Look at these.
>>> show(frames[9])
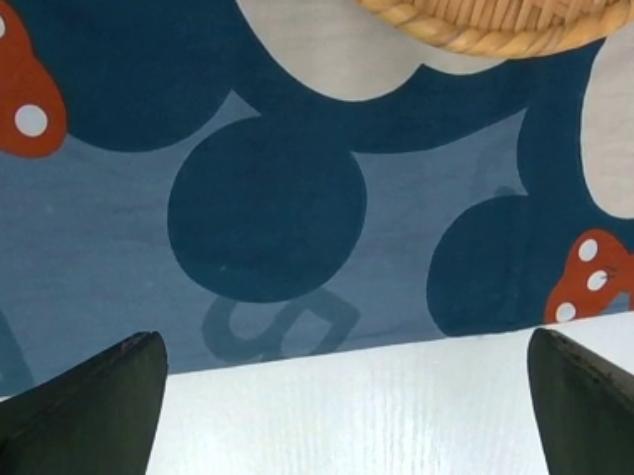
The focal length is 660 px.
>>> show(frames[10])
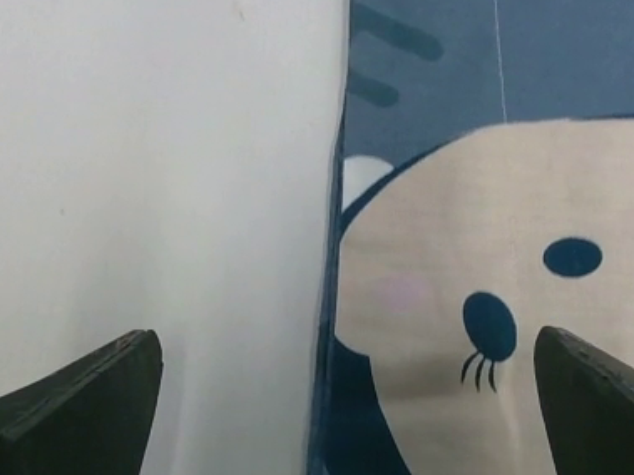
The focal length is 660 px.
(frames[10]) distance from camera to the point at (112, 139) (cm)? 20.4
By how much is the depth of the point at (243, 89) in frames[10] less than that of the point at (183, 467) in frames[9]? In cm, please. 6.9
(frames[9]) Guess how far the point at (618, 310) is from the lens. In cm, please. 29.2
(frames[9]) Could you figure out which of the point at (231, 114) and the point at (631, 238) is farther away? point at (631, 238)
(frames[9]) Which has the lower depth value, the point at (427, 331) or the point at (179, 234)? point at (179, 234)
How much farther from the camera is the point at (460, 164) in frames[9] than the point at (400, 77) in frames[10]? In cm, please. 4.4
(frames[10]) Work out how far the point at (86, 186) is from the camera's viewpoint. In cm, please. 19.9
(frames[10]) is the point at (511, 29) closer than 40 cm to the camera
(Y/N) Y
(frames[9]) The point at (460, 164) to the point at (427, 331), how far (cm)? 7.3
